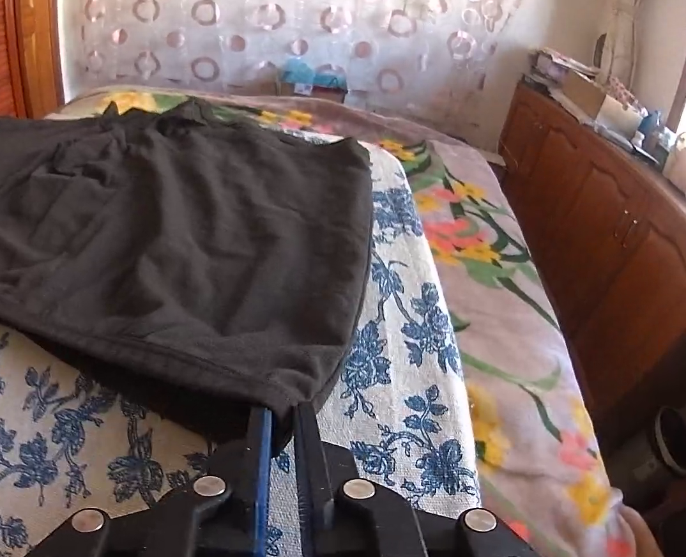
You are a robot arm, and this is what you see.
<question>If I'm looking through this camera, how far away is the spot at pixel (607, 333)?</question>
<answer>103.9 centimetres</answer>
<question>Which of the bright floral blanket located at (501, 294) and the spot at pixel (546, 437) is the camera farther from?</question>
<answer>the bright floral blanket located at (501, 294)</answer>
<question>Taking depth into account, what's the distance between the spot at pixel (13, 208) and the bright floral blanket located at (501, 294)?</question>
<answer>71.3 centimetres</answer>
